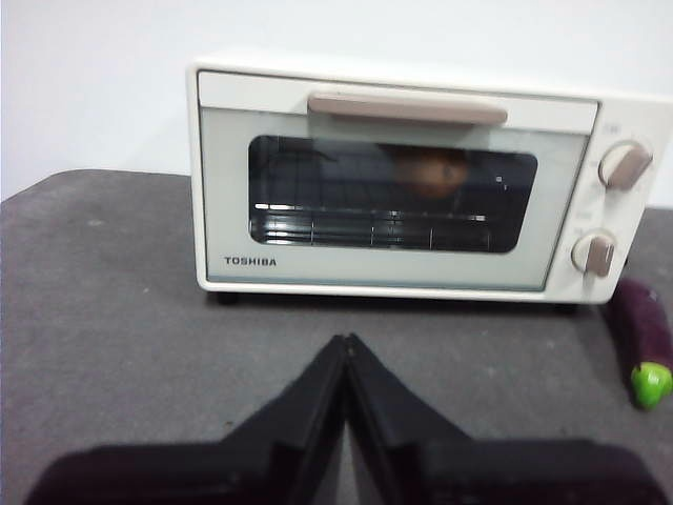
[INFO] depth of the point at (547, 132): 35.7cm.
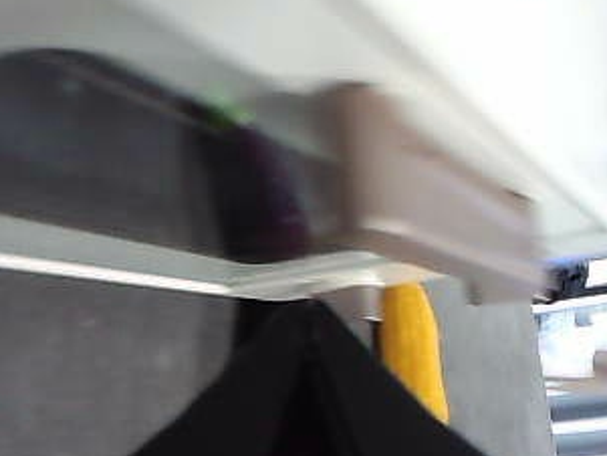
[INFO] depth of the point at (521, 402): 95.3cm.
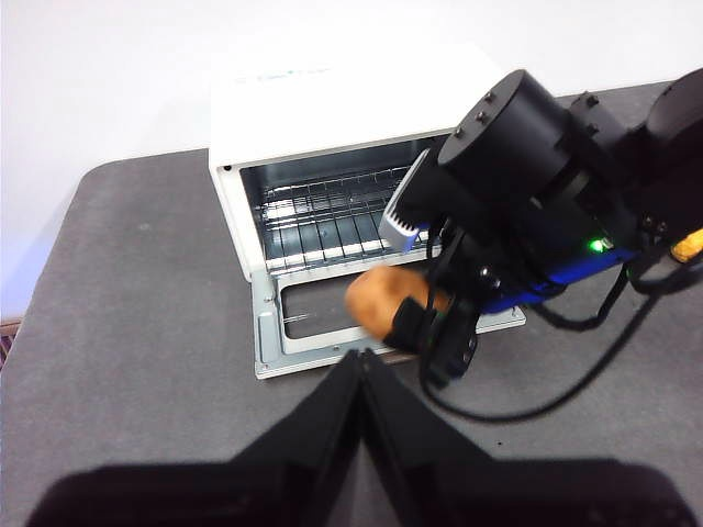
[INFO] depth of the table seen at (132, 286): 67.8cm.
